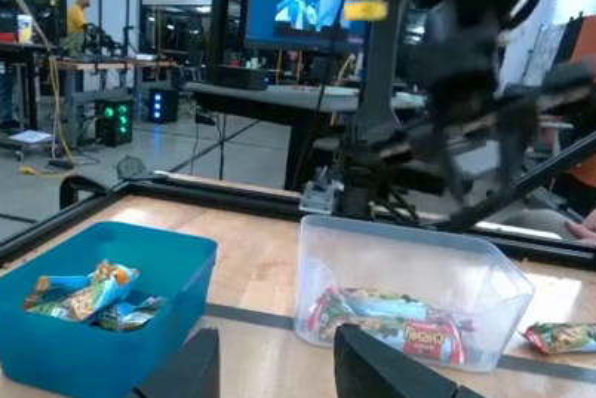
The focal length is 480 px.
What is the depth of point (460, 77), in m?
0.389
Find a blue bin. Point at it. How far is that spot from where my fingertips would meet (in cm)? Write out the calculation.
Where the fingertips would meet: at (273, 341), depth ~ 11.0 cm
Blue bin: at (71, 358), depth ~ 31.5 cm
Forward = object depth - fingertip depth = 31.5 - 11.0 = 20.5 cm
Right of the fingertips ~ -11.4 cm
Down from the fingertips ~ 4.7 cm
Straight-line distance = sqrt(forward**2 + right**2 + down**2) = sqrt(20.5**2 + (-11.4)**2 + 4.7**2) = 23.9 cm
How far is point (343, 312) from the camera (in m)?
0.419
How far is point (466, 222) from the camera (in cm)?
70.4
